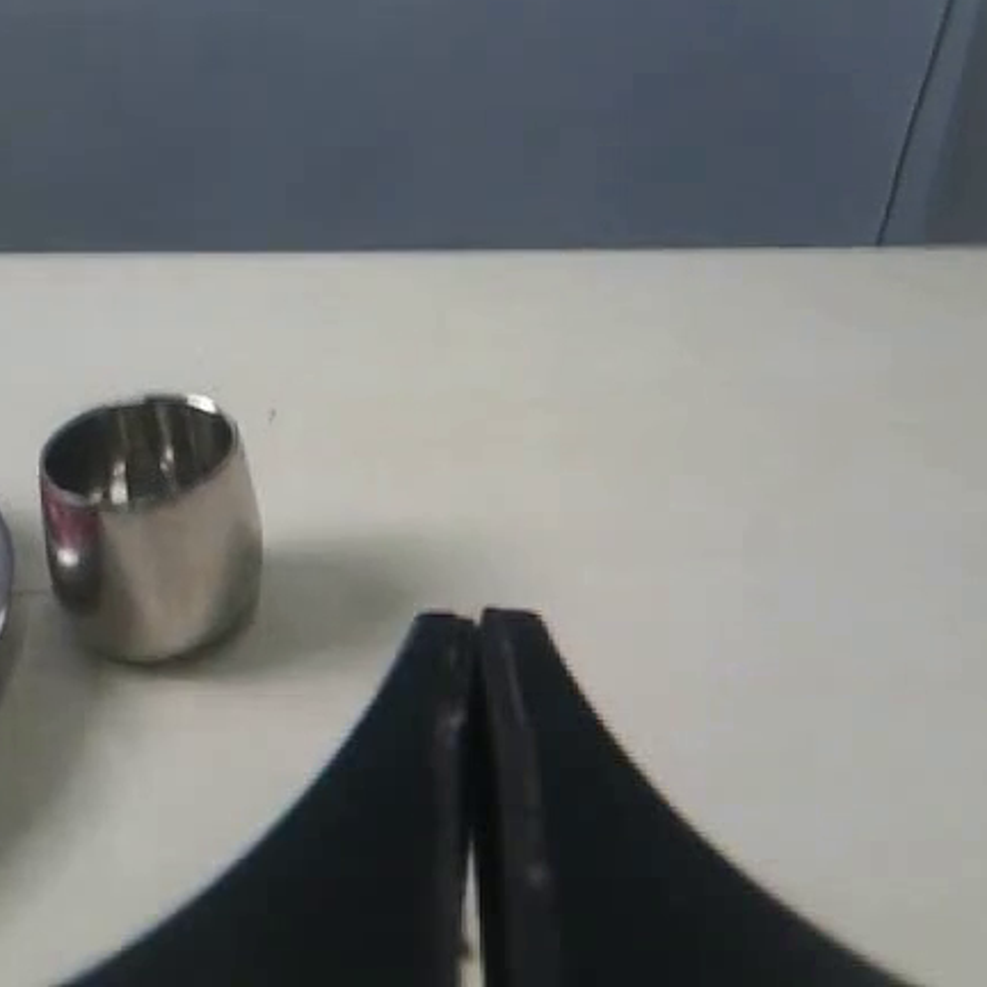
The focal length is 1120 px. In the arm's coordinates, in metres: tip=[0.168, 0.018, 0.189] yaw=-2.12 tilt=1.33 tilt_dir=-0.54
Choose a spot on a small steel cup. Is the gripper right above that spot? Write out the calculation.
Small steel cup: pixel (154, 540)
Where the gripper would land: below the image
Offset right in the image ≈ -0.106 m
Offset up in the image ≈ 0.196 m
Image right, in the arm's axes = (cos(yaw), sin(yaw)) = (cos(-2.12), sin(-2.12)) = (-0.522, -0.853)
Image up, in the arm's axes = (-sin(yaw), cos(yaw)) = (0.853, -0.522)
Move = offset right × image right + offset up × image up = -0.106 × (-0.522, -0.853) + 0.196 × (0.853, -0.522) = (0.223, -0.012) m
New position = tip + move = (0.168, 0.018) + (0.223, -0.012) = (0.391, 0.006) m
Distance to move = √(0.223² + (-0.012)²) = 0.223 m
Lined up (within 0.02 m)? 0.223 ≥ 0.02, so no
